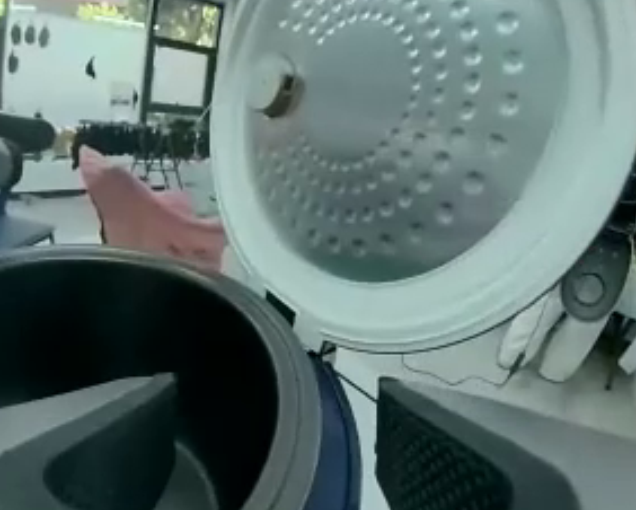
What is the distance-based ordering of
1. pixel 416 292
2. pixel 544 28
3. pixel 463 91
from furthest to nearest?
pixel 416 292, pixel 463 91, pixel 544 28

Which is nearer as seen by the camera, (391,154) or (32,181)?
(391,154)

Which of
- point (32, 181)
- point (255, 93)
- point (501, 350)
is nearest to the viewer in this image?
point (255, 93)

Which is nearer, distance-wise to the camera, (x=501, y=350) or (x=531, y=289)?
(x=531, y=289)

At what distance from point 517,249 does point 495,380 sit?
205.9 cm

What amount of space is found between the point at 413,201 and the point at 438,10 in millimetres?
87

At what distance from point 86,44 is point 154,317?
13.426 feet

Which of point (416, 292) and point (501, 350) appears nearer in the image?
point (416, 292)

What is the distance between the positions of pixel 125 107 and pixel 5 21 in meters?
1.590

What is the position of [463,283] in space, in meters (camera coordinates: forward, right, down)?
(0.131, 0.057, 0.012)

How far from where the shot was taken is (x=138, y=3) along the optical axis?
2.837 metres

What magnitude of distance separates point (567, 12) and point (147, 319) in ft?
0.767

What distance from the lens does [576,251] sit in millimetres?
95

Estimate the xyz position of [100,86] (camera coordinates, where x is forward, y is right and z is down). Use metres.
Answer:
(2.990, -2.368, -1.807)

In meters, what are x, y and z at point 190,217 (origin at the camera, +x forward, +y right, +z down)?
(1.444, -0.567, -0.159)

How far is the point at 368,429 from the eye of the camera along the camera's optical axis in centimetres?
40.4

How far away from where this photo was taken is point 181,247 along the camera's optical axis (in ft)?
4.823

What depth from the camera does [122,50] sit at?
2.983 metres

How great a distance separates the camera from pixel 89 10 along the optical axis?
2.521 m

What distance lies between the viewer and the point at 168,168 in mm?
3112

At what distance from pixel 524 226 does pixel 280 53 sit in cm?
18.1

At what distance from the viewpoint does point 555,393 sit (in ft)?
5.696

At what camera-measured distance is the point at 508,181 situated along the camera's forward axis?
0.391 ft
